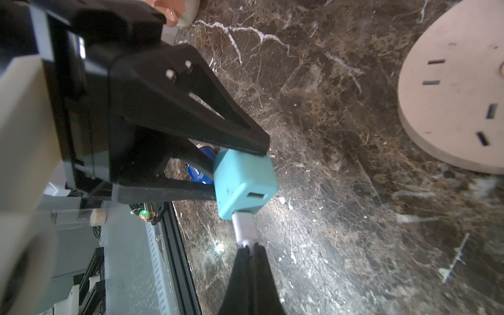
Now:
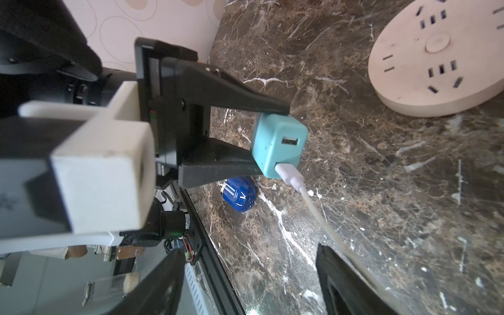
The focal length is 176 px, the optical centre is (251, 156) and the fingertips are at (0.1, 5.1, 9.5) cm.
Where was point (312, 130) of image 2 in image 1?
[303, 126]
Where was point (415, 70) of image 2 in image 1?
[470, 98]
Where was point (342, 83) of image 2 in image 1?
[357, 75]
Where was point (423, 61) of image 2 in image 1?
[488, 88]
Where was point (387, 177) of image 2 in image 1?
[372, 218]
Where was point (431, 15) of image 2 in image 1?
out of view
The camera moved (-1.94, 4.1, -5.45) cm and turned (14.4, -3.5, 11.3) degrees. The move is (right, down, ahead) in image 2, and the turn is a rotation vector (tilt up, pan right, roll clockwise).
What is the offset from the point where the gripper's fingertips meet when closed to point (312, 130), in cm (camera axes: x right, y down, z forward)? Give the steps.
In image 1: (303, 126)
Lens distortion: small
With the camera's turn undone = (303, 126) rotated by (-14.4, 3.5, -11.3) degrees = (311, 159)
Shift in y = 159 - 130 = 29 px
Pixels from centre = 159 - 156 = 3 px
Depth = (focal length × move down - pixels from centre × move ahead) / shift = (176 × 4.1 - 3 × (-5.45)) / 29 = (721.6 - (-16.35)) / 29 = 737.95 / 29 = 25.4 cm
Right of the camera ≈ 8.8 cm
Down from the camera ≈ -3.6 cm
Offset = (right, down, depth) - fingertips = (8.8, -3.6, 25.4) - (0.1, 5.1, 9.5) = (8.7, -8.7, 15.9) cm
Between the fingers? no
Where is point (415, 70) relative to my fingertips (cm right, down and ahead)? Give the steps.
In image 1: (470, 98)
Lens distortion: small
With the camera's turn undone = (470, 98) rotated by (-14.4, 3.5, -11.3) degrees = (468, 100)
Shift in x = 468 - 415 = 53 px
Pixels from centre = 468 - 251 = 217 px
Depth = (focal length × move right - pixels from centre × move ahead) / shift = (176 × (-1.94) - 217 × (-5.45)) / 53 = (-341.44 - (-1182.65)) / 53 = 841.21 / 53 = 15.9 cm
Right of the camera ≈ 14.8 cm
Down from the camera ≈ -7.3 cm
Offset = (right, down, depth) - fingertips = (14.8, -7.3, 15.9) - (0.1, 5.1, 9.5) = (14.7, -12.4, 6.4) cm
Between the fingers? no
